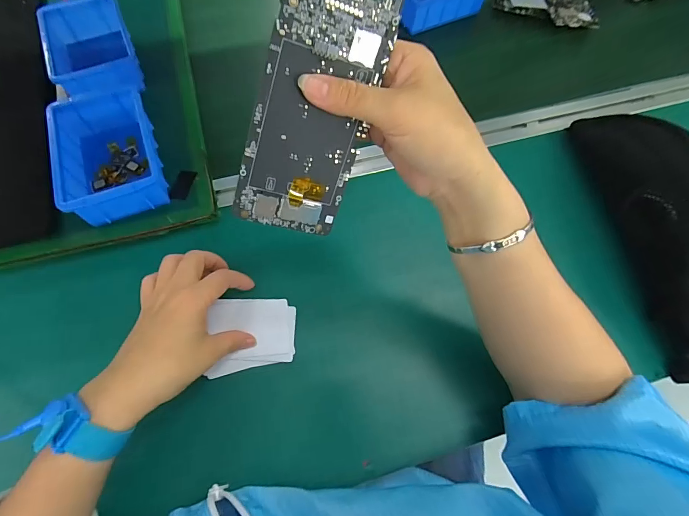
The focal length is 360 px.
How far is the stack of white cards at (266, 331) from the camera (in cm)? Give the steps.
Edges: (208, 329), (295, 329)
Actual size ≈ 8.8 cm
Apparent size = 295 − 208 = 87 px
Distance = focal length × actual size ÷ apparent size = 360 × 8.8 ÷ 87 = 36.4 cm
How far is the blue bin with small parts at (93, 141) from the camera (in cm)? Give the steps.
Edges: (88, 95), (111, 223)
Actual size ≈ 14.4 cm
Apparent size = √((111 − 88)² + (223 − 95)²) = 130 px
Distance = focal length × actual size ÷ apparent size = 360 × 14.4 ÷ 130 = 39.9 cm
